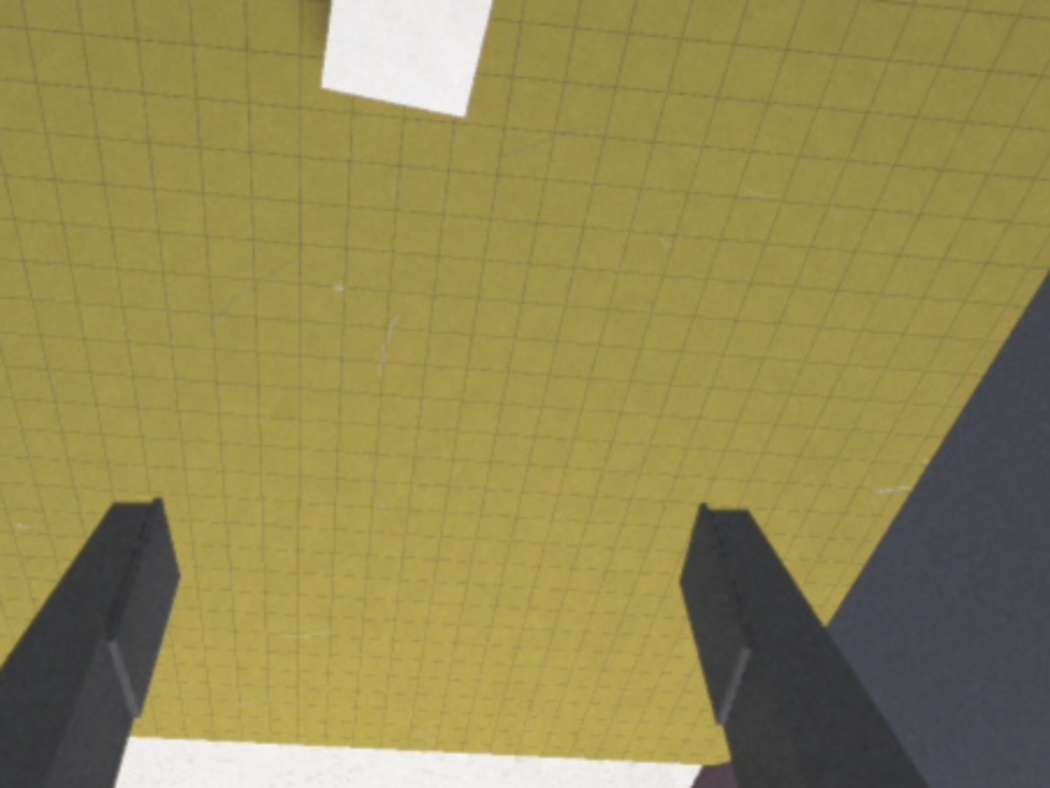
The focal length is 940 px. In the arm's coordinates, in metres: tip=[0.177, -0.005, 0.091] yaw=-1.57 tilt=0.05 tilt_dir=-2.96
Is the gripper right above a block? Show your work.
Block: pixel (406, 26)
Spot straight below the gripper: (430, 188)
Offset right in the image: about -0.005 m
Offset up in the image: about 0.042 m
Image right, in the arm's axes = (cos(yaw), sin(yaw)) = (cos(-1.57), sin(-1.57)) = (0.001, -1.000)
Image up, in the arm's axes = (-sin(yaw), cos(yaw)) = (1.000, 0.001)
Move = offset right * image right + offset up * image up = -0.005 * (0.001, -1.000) + 0.042 * (1.000, 0.001) = (0.042, 0.005) m
New position = tip + move = (0.177, -0.005) + (0.042, 0.005) = (0.219, 0.000) m
Distance to move = sqrt(0.042^2 + 0.005^2) = 0.042 m
Lined up (within 0.02 m)? 0.042 >= 0.02, so no
